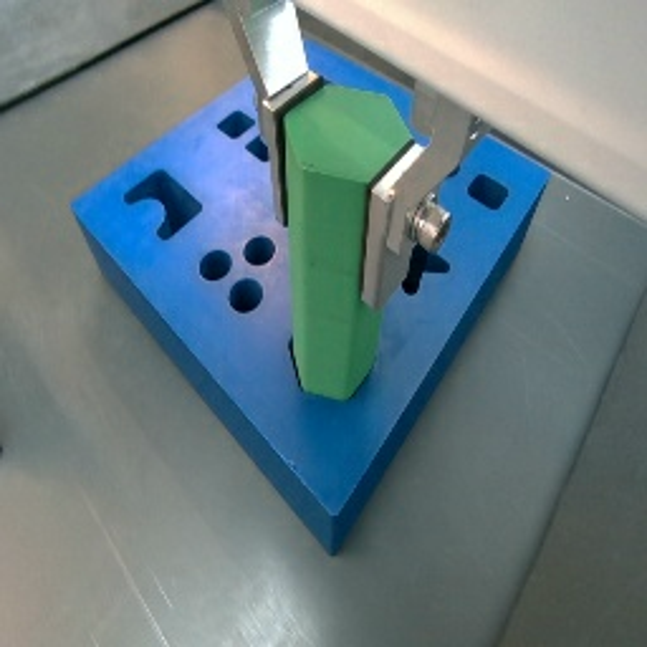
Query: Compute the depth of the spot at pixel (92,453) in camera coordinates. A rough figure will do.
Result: Roughly 23 cm from the viewpoint.
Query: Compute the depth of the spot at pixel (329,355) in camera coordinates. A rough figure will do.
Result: Roughly 17 cm from the viewpoint.
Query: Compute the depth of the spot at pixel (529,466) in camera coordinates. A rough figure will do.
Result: Roughly 22 cm from the viewpoint.
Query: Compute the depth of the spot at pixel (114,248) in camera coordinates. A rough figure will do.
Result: Roughly 24 cm from the viewpoint.
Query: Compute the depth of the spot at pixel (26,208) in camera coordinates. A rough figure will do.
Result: Roughly 33 cm from the viewpoint.
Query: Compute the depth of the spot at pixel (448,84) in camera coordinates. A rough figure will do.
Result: Roughly 8 cm from the viewpoint.
